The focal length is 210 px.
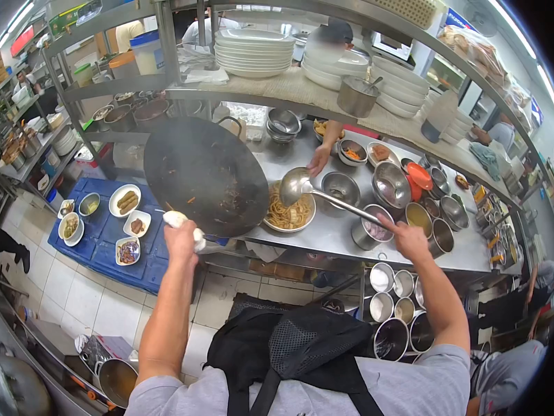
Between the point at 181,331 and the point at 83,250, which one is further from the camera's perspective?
the point at 83,250

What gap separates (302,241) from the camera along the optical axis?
81.0 cm

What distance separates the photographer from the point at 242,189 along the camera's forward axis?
2.473 ft

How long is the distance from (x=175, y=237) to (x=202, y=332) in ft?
4.034

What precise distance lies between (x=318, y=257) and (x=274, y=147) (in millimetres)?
610

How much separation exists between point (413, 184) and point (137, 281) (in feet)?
4.961

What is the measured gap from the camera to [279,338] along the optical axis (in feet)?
0.883

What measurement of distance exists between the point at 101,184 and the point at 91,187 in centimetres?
10.0

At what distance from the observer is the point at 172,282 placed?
351 mm

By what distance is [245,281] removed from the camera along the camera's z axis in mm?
1494

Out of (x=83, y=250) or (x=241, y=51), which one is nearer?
(x=241, y=51)

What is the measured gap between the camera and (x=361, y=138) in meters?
1.090

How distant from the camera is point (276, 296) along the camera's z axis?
1.467 m

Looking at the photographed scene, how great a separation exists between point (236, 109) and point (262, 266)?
923 mm

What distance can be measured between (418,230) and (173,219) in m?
0.609

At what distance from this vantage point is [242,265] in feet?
4.468

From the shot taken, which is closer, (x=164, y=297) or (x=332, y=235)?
(x=164, y=297)

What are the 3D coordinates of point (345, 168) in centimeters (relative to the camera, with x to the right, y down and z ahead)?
(34.8, -19.8, 102.9)

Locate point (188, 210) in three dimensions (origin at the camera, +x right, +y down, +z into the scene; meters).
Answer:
(-0.279, 0.009, 0.633)

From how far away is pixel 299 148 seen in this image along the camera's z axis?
3.466ft

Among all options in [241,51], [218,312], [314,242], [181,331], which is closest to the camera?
[181,331]

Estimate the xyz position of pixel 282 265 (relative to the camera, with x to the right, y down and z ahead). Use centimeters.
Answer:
(3.2, 30.0, 109.1)

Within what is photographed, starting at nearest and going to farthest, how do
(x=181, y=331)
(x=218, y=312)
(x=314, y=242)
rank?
(x=181, y=331), (x=314, y=242), (x=218, y=312)
